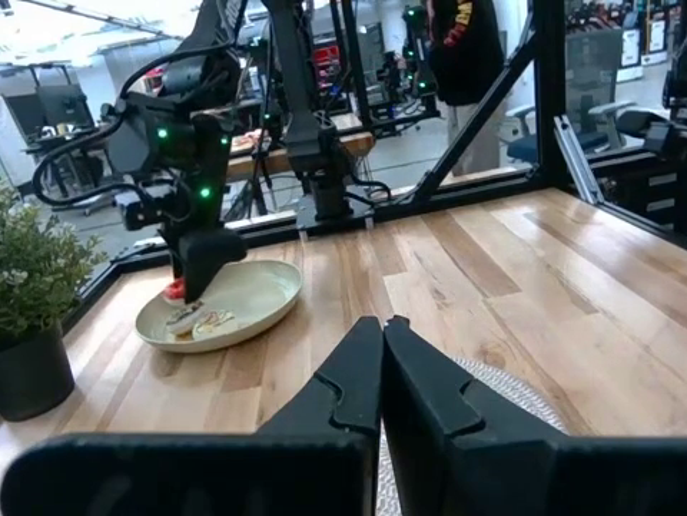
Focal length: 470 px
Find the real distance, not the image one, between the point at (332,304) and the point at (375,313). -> 61 mm
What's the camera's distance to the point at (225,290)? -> 635 mm
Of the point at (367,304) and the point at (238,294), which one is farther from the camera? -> the point at (238,294)
